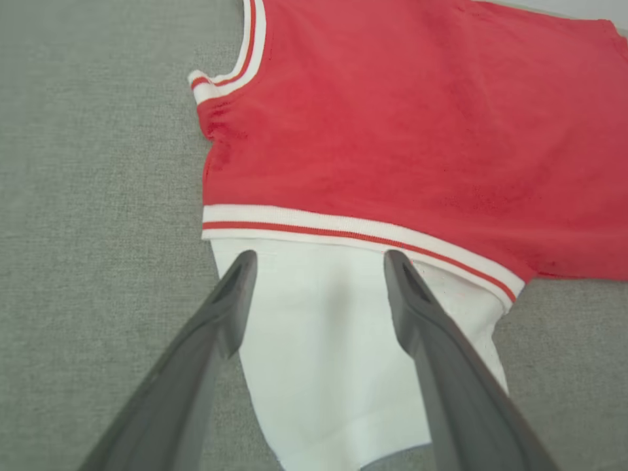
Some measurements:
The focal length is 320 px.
The vector from the surface at 171,79 to the surface at 106,104 has a length of 40 mm.
The vector from the surface at 513,280 to the surface at 376,292 has a length of 69 mm.
The vector from the surface at 214,215 to the surface at 501,228 has a length of 152 mm.
The distance from the camera to the surface at 171,79 is 189 mm.
The depth of the surface at 85,297 is 137 mm.
Looking at the surface at 376,292 and the surface at 501,228, what sits nearer the lens is the surface at 376,292.
In this image, the depth of the surface at 106,104 is roughly 175 mm.
